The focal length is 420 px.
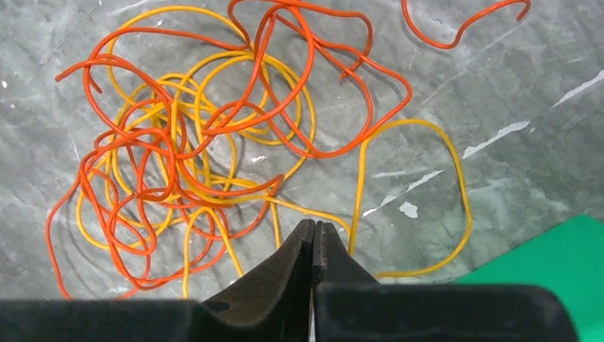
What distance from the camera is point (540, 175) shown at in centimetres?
17.3

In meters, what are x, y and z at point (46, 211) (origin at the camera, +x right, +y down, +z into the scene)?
(-0.136, 0.022, 0.229)

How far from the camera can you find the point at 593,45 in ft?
0.520

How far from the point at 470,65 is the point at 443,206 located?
63 millimetres

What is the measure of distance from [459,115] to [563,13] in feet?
0.183

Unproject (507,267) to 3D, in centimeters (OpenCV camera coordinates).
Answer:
(8.9, 4.2, 17.1)

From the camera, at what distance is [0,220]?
236 millimetres

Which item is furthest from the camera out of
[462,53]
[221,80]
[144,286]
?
[144,286]

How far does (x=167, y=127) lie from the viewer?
0.651ft

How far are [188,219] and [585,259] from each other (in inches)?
6.78

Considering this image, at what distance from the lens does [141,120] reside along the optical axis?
0.185 m

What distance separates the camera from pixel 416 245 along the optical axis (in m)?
0.192

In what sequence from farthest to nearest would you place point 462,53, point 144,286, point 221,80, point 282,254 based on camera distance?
point 144,286 → point 221,80 → point 462,53 → point 282,254

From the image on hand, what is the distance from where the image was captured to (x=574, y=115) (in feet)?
0.543

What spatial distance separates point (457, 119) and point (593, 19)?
0.065 meters

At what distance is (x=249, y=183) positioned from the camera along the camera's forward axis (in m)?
0.199

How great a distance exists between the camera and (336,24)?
0.177 m

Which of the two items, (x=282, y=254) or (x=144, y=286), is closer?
(x=282, y=254)

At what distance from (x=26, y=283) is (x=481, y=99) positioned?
260 mm

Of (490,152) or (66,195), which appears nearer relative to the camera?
(490,152)

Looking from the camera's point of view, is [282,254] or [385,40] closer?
[282,254]

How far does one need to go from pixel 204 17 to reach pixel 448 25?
0.348ft

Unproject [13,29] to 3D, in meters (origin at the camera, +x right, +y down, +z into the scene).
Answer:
(-0.138, -0.068, 0.209)
